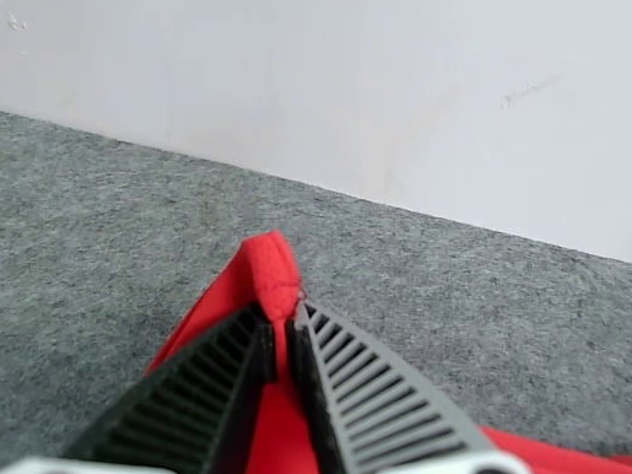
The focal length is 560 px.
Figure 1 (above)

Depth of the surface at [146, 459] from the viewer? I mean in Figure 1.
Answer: Approximately 8.1 centimetres
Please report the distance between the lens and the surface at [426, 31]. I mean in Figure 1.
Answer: Approximately 27.5 centimetres
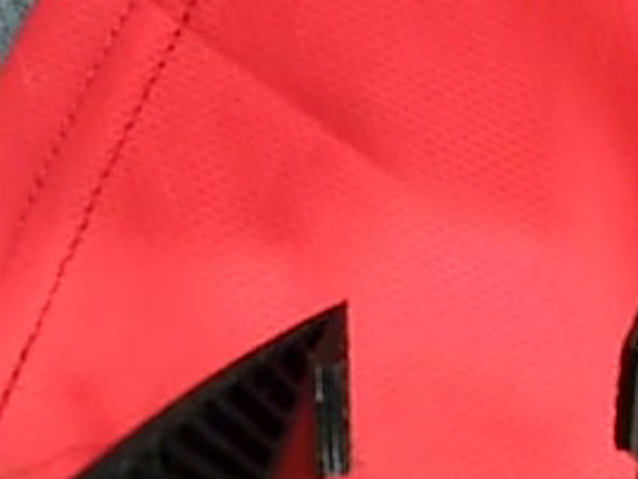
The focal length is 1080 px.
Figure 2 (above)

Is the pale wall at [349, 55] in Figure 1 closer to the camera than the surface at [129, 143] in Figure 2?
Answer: No
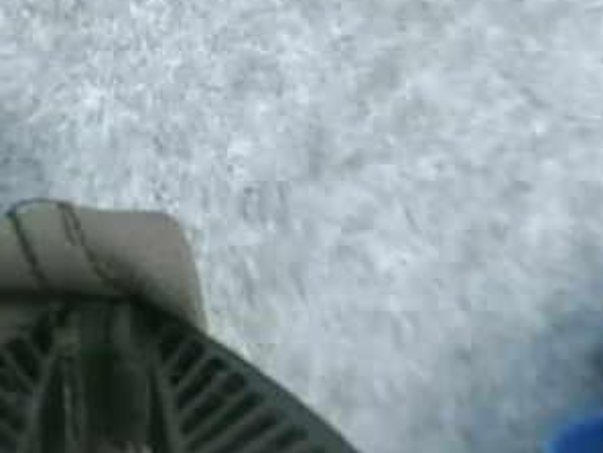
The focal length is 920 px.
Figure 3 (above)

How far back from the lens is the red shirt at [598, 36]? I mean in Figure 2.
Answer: Approximately 15.0 centimetres
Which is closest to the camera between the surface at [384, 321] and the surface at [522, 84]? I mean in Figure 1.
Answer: The surface at [384, 321]
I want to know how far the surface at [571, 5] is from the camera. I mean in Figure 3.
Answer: Approximately 16.1 centimetres
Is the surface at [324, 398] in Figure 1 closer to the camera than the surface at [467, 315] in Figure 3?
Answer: Yes
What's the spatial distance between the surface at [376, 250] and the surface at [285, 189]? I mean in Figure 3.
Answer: Approximately 1.9 centimetres
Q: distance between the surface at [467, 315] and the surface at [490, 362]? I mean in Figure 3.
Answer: Approximately 0.9 centimetres
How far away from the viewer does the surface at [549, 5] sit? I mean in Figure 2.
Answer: Approximately 14.9 centimetres
